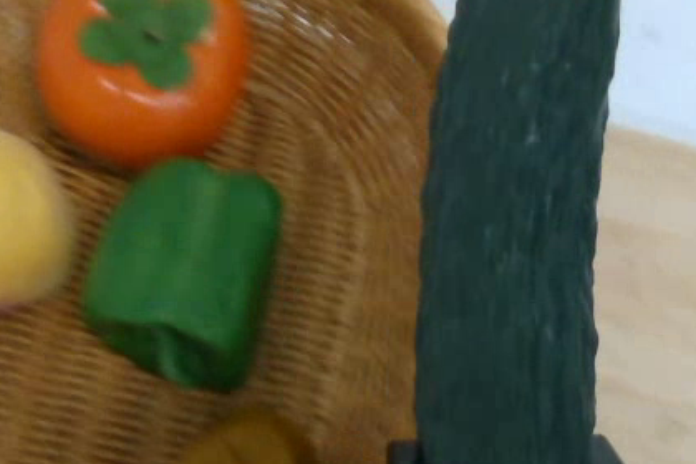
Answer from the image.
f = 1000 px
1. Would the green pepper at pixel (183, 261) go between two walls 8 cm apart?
Yep.
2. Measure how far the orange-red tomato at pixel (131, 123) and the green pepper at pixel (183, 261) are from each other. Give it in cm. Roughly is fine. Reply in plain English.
I'd say 7 cm.
